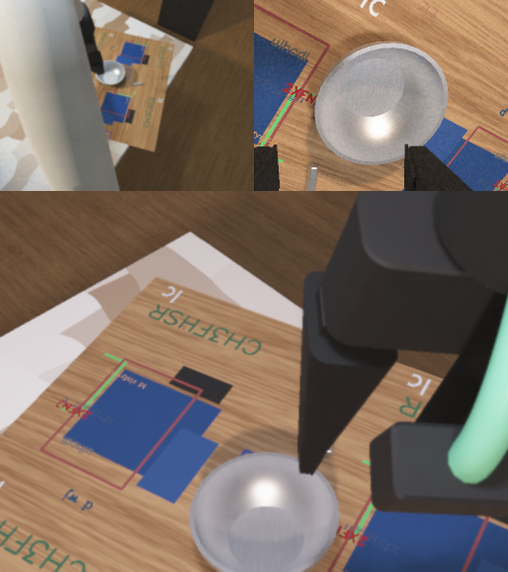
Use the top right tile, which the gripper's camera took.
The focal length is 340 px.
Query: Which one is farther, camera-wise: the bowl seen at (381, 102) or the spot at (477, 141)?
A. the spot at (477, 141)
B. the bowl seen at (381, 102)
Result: A. the spot at (477, 141)
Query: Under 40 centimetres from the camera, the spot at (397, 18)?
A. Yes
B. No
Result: A. Yes
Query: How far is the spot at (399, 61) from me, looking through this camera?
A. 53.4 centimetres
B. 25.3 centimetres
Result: B. 25.3 centimetres
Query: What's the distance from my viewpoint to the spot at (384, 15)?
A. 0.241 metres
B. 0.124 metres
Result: A. 0.241 metres
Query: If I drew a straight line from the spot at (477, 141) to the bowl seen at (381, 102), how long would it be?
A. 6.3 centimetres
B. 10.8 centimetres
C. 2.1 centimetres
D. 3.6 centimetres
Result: B. 10.8 centimetres
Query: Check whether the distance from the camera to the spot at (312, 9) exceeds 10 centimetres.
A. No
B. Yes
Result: B. Yes
